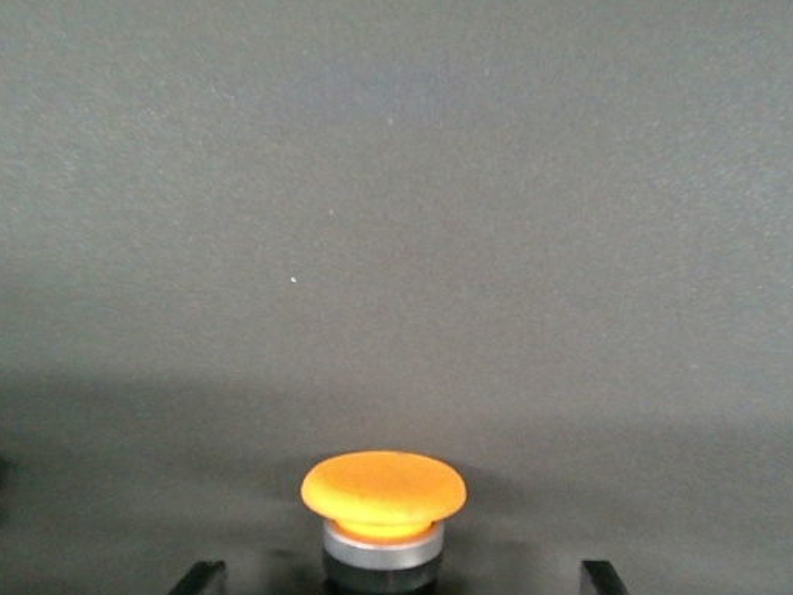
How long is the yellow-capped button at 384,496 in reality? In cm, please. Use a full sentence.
Tip to tip, the yellow-capped button at 384,496 measures about 3.8 cm.
